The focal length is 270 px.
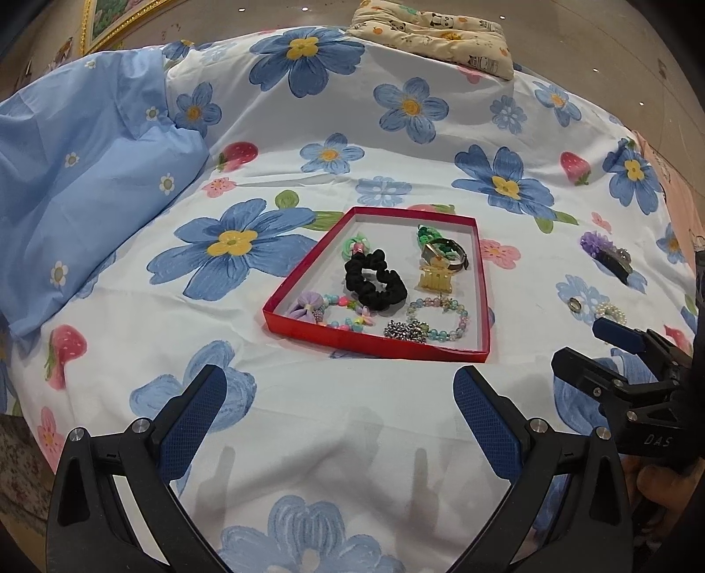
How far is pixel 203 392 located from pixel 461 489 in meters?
0.146

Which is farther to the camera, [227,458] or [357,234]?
[357,234]

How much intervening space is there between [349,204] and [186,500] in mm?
503

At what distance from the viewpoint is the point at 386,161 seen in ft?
1.855

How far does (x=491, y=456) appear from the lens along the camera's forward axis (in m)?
0.069

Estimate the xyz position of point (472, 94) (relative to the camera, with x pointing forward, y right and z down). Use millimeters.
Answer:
(486, 327, -484)

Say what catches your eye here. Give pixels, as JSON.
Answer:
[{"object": "shallow red tray", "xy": [479, 284]}, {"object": "watch", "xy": [443, 253]}, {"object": "black scrunchie", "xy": [377, 282]}, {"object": "brooch", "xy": [610, 310]}, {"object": "blue pillow", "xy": [88, 176]}, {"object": "panda-print cushion", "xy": [435, 32]}]

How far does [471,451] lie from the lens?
0.422ft

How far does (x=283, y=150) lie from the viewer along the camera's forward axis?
60.0 centimetres

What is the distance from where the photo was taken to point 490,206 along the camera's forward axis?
18.05 inches

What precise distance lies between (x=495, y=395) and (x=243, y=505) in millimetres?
143

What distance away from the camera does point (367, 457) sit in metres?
0.129

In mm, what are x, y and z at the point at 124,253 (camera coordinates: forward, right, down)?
(389, -402, -69)

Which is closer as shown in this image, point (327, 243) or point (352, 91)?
point (327, 243)

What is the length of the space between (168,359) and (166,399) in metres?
0.045

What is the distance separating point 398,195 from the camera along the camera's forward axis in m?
0.518

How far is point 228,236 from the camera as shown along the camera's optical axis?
422 mm
